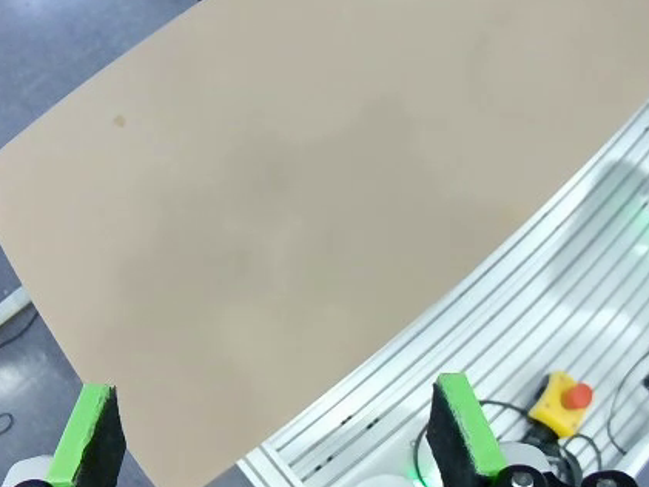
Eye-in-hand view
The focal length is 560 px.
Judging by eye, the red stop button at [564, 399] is 75.0 cm from the camera.
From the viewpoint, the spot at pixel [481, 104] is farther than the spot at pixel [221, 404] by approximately 11.0 cm.
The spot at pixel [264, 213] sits 75.6 cm from the camera.
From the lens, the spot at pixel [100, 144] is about 78.3 cm away.
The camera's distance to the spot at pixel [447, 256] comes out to 74.2 cm.
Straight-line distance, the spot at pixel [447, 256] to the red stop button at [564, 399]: 28.3 cm.
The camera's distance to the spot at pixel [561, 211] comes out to 90.2 cm.
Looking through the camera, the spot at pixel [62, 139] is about 78.6 cm away.
